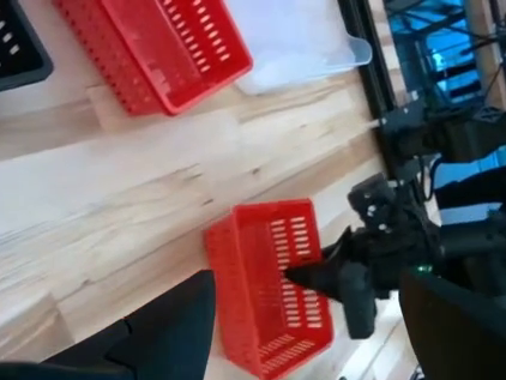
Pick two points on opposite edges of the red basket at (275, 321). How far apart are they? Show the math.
Real span: about 16.0 cm
Edge pixels: (256, 204), (284, 375)
Span in the image = sqrt((284 - 256)^2 + (375 - 204)^2) = 173 px
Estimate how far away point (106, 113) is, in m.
0.308
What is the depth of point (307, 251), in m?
0.411
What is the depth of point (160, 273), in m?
0.327
